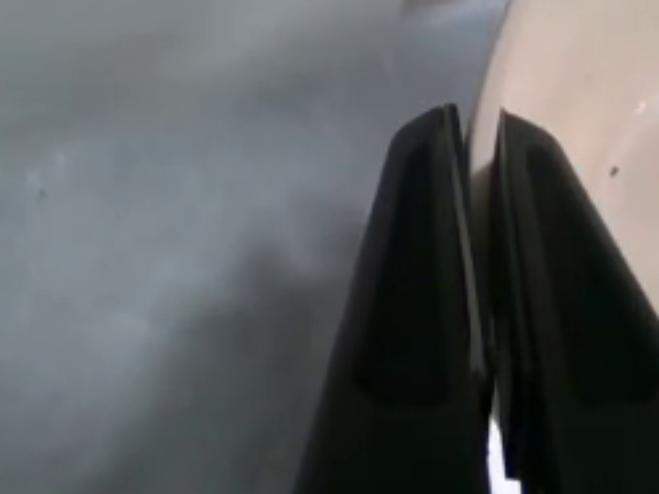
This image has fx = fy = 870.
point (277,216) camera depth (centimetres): 71.9
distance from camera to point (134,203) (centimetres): 70.8
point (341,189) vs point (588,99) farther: point (341,189)
